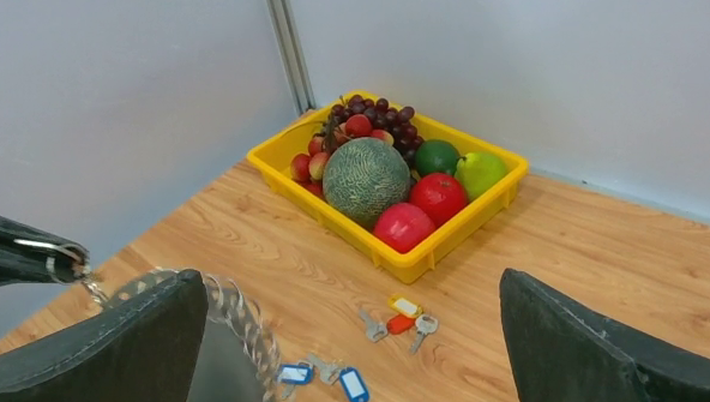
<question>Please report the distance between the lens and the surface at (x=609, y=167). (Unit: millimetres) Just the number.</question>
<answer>714</answer>
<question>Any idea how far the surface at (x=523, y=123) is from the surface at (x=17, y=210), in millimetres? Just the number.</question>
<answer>741</answer>
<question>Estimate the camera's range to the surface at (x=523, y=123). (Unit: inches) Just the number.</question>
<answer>30.2</answer>
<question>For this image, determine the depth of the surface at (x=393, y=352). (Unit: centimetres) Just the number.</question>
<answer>58.0</answer>
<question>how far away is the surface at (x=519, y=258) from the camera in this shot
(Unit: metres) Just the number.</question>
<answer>0.654</answer>
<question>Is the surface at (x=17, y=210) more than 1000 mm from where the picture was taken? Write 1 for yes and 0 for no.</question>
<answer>0</answer>
